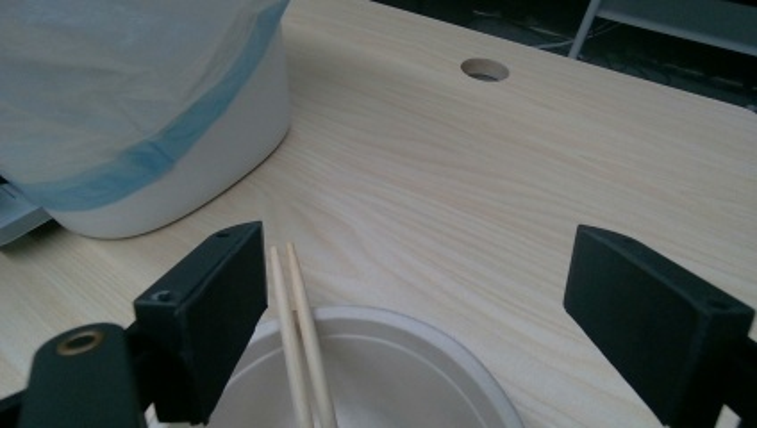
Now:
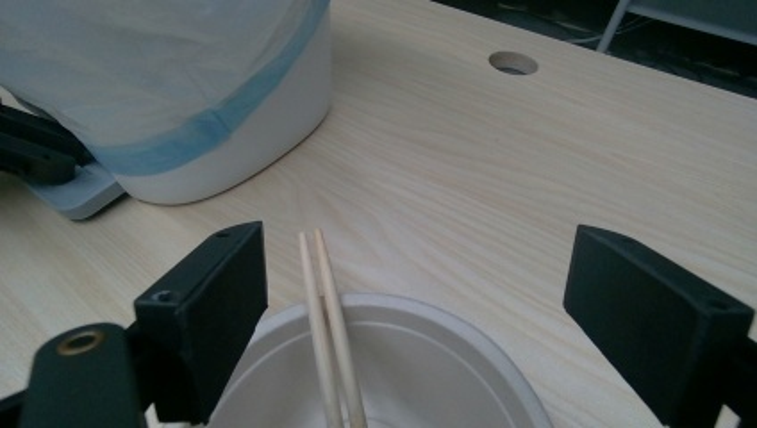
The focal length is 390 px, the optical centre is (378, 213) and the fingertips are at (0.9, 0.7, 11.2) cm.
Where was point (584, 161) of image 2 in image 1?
[556, 164]
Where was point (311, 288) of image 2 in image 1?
[283, 303]
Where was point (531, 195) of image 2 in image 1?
[505, 199]
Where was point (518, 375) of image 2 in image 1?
[492, 381]
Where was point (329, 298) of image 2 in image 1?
[301, 312]
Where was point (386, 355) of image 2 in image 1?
[360, 367]
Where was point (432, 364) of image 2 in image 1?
[407, 374]
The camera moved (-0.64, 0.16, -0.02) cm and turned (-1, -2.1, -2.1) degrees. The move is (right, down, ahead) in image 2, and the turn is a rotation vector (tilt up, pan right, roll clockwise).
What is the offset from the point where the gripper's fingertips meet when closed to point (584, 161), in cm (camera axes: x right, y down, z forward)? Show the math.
Match in image 1: (556, 164)
Lens distortion: small
Without the rotation = (556, 164) rotated by (1, 2.1, 2.1) degrees = (576, 163)
Shift in x = 576 - 584 = -8 px, too small to triangulate
Depth ≈ 29.1 cm
Right of the camera ≈ 15.6 cm
Down from the camera ≈ -4.0 cm
From the fingertips = (right, down, depth) - fingertips = (15.6, -4.0, 29.1) - (0.9, 0.7, 11.2) = (14.7, -4.7, 17.9) cm
Would closing now pinch that exact spot? no
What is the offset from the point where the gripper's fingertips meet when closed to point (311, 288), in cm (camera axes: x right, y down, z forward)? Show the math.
Match in image 1: (283, 303)
Lens distortion: small
Without the rotation = (283, 303) rotated by (1, 2.1, 2.1) degrees = (295, 292)
Shift in x = 295 - 311 = -16 px
Pixels from centre = 295 - 378 = -83 px
Depth = (focal length × move right - pixels from centre × move ahead) / shift = (390 × (-0.64) - (-83) × (-0.02)) / (-16) = (-249.6 - 1.66) / (-16) = -251.26 / (-16) = 15.7 cm
Right of the camera = (x - centre x) × depth / focal length = (311 - 378) × 15.7 / 390 = -2.7 cm
Down from the camera = (y - centre y) × depth / focal length = (288 - 213) × 15.7 / 390 = 3.0 cm
From the fingertips = (right, down, depth) - fingertips = (-2.7, 3.0, 15.7) - (0.9, 0.7, 11.2) = (-3.6, 2.3, 4.5) cm
Would closing now pinch that exact spot? no
